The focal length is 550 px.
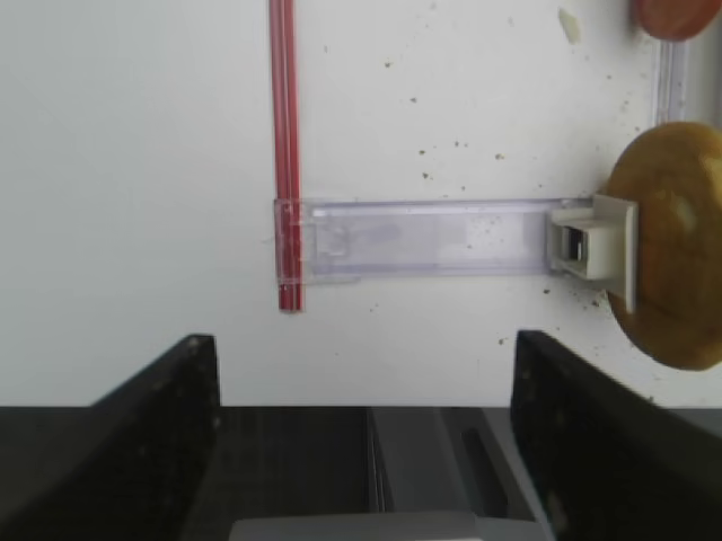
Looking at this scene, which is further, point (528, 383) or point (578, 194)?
point (578, 194)

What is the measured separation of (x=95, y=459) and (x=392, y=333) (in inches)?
7.71

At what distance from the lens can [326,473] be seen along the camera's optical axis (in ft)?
3.149

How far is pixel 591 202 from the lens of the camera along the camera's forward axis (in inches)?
9.81

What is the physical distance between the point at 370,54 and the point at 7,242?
0.186 m

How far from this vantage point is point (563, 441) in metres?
0.095

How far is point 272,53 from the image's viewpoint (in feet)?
0.788

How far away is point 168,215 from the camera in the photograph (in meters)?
0.253

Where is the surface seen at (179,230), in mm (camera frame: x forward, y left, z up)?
(254, 83, 7)

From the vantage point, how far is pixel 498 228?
251 millimetres

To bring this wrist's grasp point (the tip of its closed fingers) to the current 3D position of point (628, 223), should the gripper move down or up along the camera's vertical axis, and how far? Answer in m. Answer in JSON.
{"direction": "up", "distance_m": 0.036}

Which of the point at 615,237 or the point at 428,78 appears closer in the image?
the point at 615,237

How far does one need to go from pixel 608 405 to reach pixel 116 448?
7.1 cm

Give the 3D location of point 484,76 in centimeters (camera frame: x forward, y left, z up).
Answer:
(24.1, -5.3, 7.3)

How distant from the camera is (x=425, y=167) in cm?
24.8

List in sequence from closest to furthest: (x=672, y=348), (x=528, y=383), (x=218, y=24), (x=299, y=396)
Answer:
(x=528, y=383) → (x=672, y=348) → (x=218, y=24) → (x=299, y=396)

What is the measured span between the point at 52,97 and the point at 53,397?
140 mm

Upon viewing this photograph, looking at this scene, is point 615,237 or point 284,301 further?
point 284,301

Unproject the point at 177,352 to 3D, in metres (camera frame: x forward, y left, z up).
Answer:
(0.106, 0.035, -0.021)

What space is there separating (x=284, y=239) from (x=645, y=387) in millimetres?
183

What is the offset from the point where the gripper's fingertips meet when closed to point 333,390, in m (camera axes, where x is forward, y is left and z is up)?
(0.144, 0.015, -0.042)

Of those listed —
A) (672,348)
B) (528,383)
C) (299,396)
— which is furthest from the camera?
(299,396)

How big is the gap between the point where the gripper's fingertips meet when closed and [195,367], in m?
0.037

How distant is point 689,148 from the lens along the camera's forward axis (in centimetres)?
17.8

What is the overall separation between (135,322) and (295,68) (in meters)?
0.139

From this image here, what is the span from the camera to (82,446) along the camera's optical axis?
0.075m

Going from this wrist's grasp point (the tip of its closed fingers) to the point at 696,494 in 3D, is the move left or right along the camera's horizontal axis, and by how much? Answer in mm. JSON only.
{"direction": "right", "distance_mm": 35}
